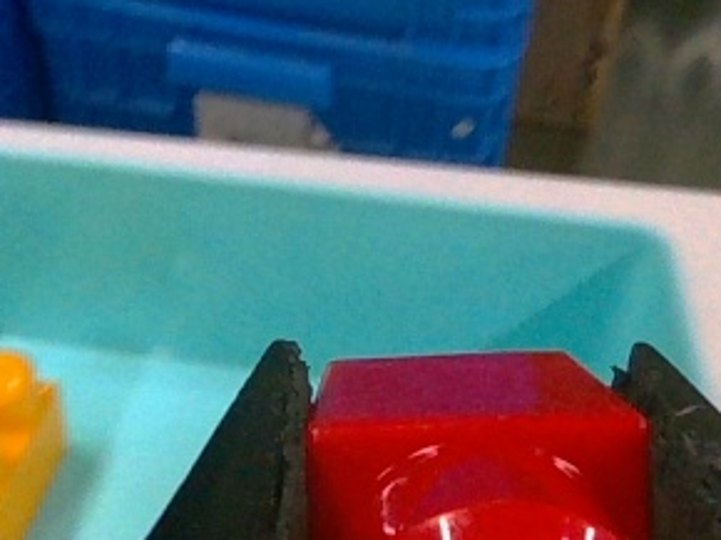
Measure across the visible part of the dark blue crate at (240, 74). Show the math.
Real size ≈ 30.4 cm
Endpoints: (46, 53), (514, 105)
Apparent size = √((514 - 46)² + (105 - 53)²) = 471 px
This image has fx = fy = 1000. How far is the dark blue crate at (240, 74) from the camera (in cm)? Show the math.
Distance = focal length × real size / apparent size = 1000 × 30.4 / 471 = 64.5 cm
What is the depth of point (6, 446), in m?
0.34
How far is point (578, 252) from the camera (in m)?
0.38
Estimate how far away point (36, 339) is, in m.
0.43
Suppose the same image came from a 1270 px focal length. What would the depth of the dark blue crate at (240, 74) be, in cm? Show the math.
Distance = focal length × real size / apparent size = 1270 × 30.4 / 471 = 82.0 cm
